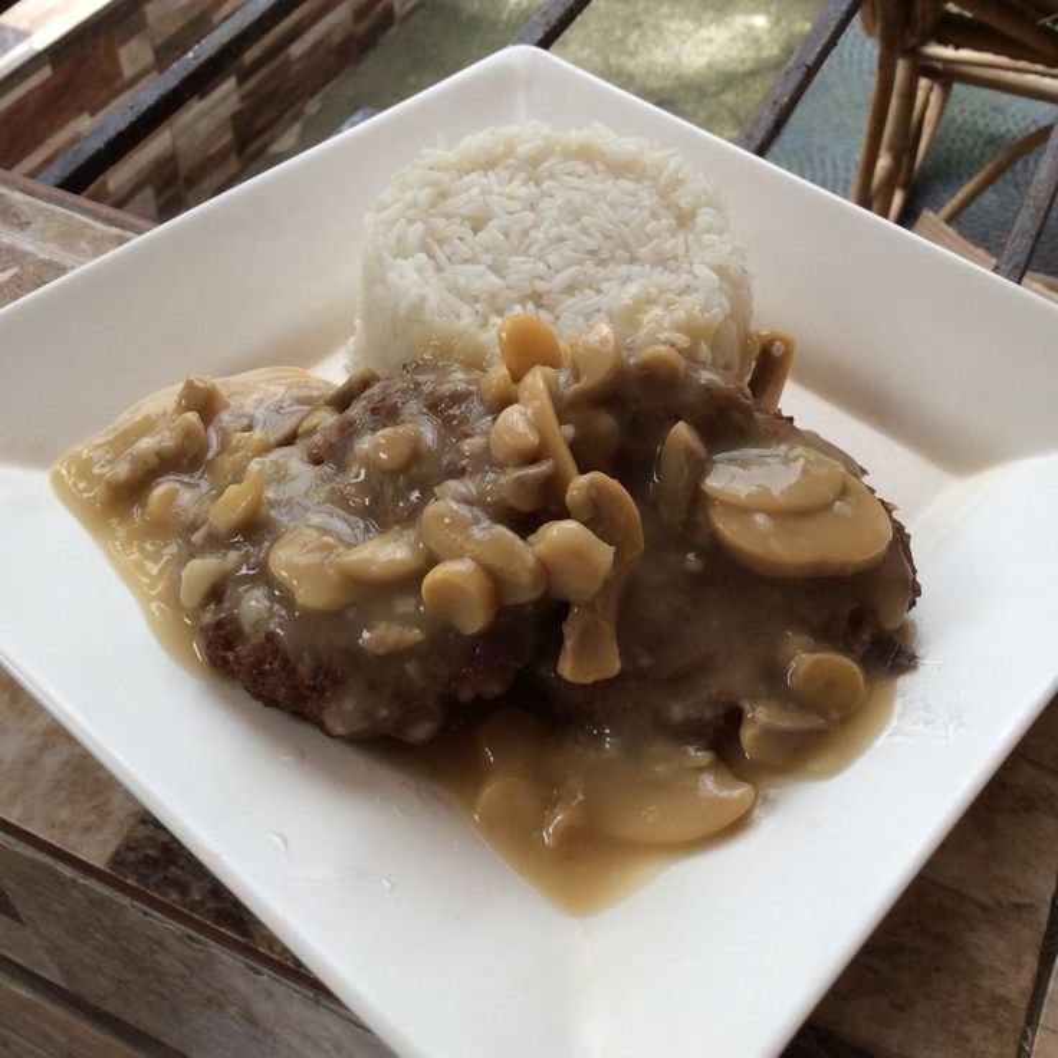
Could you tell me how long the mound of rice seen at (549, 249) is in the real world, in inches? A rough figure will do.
Approximately 4 inches
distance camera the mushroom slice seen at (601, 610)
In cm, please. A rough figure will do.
Approximately 35 centimeters
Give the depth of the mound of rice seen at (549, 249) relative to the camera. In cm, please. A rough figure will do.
Approximately 46 centimeters
